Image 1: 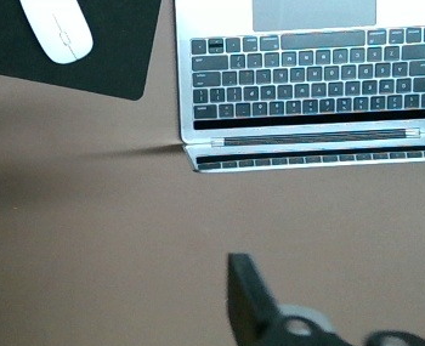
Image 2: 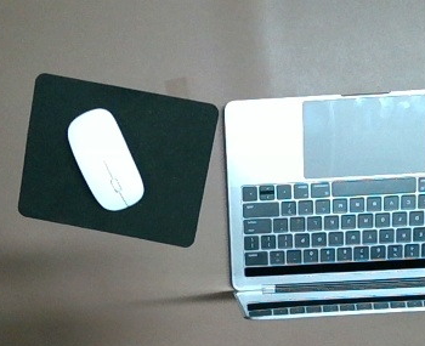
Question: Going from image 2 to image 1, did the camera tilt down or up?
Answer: down

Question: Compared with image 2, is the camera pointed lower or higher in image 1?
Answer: lower

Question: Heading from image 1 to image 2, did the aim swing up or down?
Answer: up

